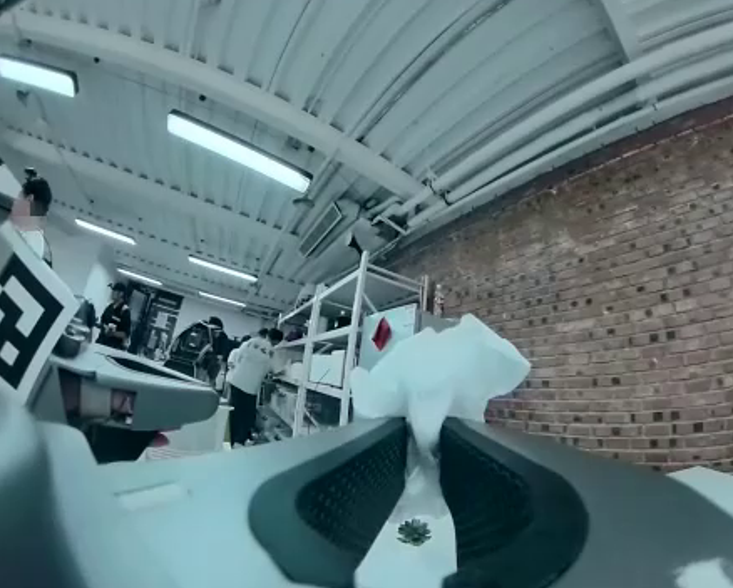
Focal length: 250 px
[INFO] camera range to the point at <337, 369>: 69.8 in
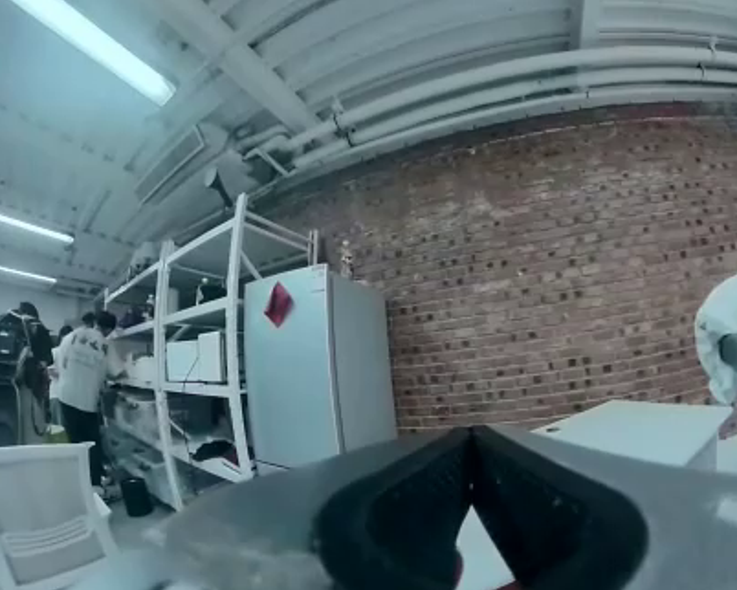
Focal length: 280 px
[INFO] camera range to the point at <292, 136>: 71.9 in
